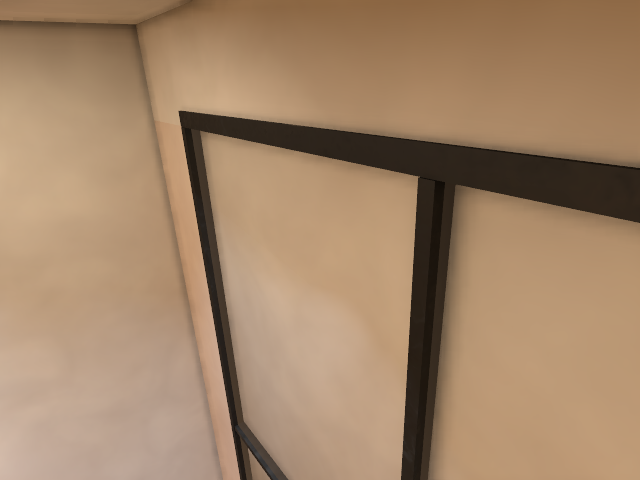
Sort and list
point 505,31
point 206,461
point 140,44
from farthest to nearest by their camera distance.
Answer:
point 206,461 > point 140,44 > point 505,31

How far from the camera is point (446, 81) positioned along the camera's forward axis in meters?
0.522

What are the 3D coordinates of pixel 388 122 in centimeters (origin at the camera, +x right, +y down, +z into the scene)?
(10.6, -18.2, 61.9)

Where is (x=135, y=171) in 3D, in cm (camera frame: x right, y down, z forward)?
(-72.2, -26.8, 156.5)

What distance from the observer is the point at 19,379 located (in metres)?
1.522

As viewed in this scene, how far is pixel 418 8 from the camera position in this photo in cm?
52.6

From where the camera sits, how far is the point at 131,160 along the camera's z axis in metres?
1.545

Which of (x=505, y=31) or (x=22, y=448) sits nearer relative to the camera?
(x=505, y=31)

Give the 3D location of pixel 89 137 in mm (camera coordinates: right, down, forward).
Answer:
(-829, -368, 1438)

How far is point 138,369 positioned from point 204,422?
542 millimetres

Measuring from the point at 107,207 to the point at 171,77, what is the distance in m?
0.581

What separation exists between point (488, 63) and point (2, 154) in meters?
1.488

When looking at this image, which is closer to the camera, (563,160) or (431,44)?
(563,160)

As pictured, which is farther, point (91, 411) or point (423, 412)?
point (91, 411)

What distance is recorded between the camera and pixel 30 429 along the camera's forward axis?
1.598 m

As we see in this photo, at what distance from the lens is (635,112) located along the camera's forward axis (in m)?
0.376

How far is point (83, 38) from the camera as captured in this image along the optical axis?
134.6 centimetres

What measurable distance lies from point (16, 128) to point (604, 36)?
157.3 centimetres

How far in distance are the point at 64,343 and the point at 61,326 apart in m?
0.077

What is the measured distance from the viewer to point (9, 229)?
53.96 inches

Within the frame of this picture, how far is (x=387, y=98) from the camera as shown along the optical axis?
1.993 feet

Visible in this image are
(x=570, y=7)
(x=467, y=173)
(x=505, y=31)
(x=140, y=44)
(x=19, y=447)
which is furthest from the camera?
(x=19, y=447)

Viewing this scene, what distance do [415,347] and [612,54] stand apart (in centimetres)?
48.6
